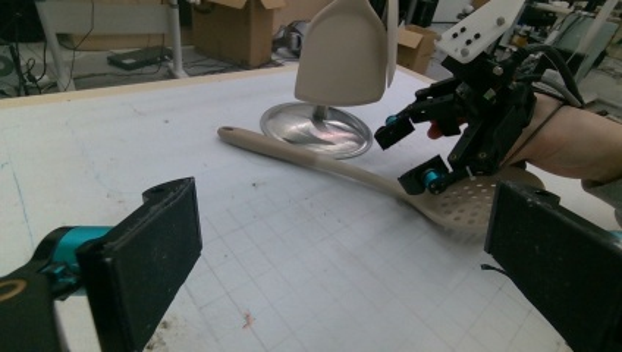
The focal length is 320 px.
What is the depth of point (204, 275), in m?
0.225
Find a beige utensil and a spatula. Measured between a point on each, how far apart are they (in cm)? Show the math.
Beige utensil: at (456, 209), depth: about 31.0 cm
Spatula: at (342, 68), depth: about 31.9 cm
Difference in the image plane: about 17.9 cm
Depth difference = 31.9 - 31.0 = 0.9 cm
Straight-line distance = sqrt(difference in the image plane^2 + depth difference^2) = sqrt(17.9^2 + 0.9^2) = 17.9 cm
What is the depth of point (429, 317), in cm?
22.6
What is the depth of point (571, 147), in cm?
27.0
